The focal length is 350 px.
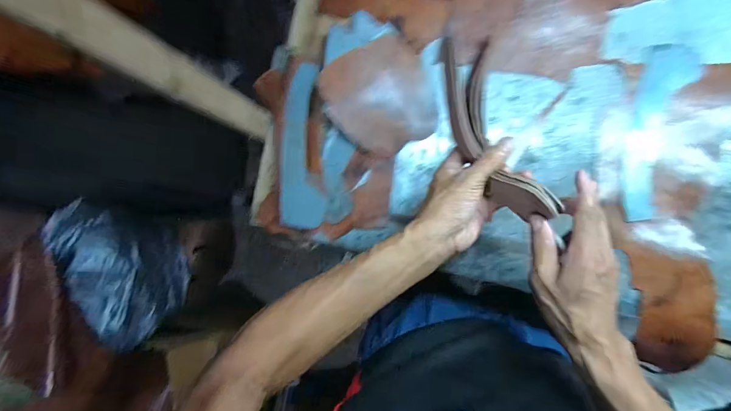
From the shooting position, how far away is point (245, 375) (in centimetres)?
30.0

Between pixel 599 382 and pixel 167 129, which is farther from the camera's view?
pixel 167 129

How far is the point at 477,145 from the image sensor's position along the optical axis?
360 millimetres

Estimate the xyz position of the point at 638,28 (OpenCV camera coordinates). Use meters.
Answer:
(0.359, -0.232, 0.462)

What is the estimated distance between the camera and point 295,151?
1.596 feet

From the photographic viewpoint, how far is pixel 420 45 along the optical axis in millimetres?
489

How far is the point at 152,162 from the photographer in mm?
1062

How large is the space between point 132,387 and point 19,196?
1.874 ft

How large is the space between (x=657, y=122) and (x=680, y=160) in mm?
54

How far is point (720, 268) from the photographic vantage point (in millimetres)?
431

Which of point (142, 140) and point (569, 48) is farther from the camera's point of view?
point (142, 140)

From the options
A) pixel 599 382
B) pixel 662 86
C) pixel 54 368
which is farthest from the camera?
pixel 54 368

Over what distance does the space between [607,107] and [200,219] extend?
1.206 metres

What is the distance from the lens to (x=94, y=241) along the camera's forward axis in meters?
0.881

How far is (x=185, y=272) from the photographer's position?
1166mm

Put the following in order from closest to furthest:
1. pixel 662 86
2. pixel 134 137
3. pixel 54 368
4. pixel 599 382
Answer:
pixel 599 382, pixel 662 86, pixel 54 368, pixel 134 137

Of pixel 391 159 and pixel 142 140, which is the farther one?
pixel 142 140

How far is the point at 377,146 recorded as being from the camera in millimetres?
489

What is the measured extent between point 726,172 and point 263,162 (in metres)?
0.596

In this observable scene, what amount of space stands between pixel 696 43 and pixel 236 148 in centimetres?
127.1

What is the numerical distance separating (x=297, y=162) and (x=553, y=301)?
1.135ft

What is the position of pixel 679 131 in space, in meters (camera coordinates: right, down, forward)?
(0.390, -0.092, 0.437)

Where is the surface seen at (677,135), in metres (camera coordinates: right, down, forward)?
(0.387, -0.087, 0.437)
